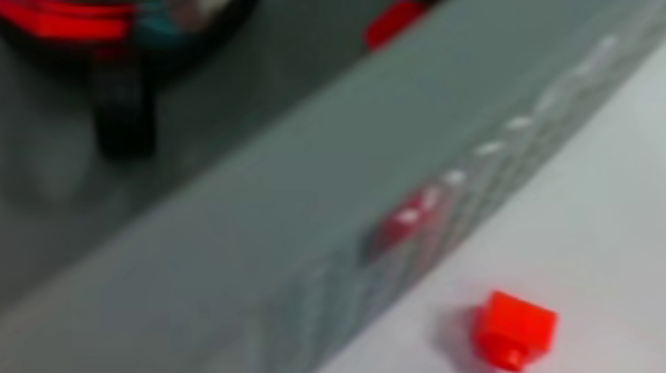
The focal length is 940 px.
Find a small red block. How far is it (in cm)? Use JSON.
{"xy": [514, 328], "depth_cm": 21.4}
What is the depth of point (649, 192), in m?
0.245
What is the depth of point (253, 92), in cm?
24.3
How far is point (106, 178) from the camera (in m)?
0.229
